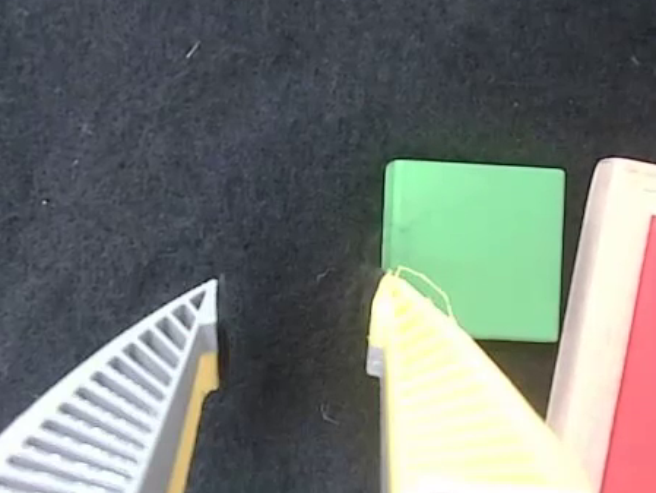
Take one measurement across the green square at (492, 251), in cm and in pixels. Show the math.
Physical span: about 3.5 cm
Opposite edges: (382, 247), (563, 254)
Apparent span = sqrt((563 - 382)^2 + (254 - 247)^2) = 181 px
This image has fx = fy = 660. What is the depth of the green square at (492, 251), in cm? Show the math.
Depth = focal length * physical span / apparent span = 660 * 3.5 / 181 = 12.8 cm
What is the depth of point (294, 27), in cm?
13.9
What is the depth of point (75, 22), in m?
0.138
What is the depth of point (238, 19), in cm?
13.9
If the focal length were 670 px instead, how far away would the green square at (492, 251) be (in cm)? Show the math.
Depth = focal length * physical span / apparent span = 670 * 3.5 / 181 = 13.0 cm
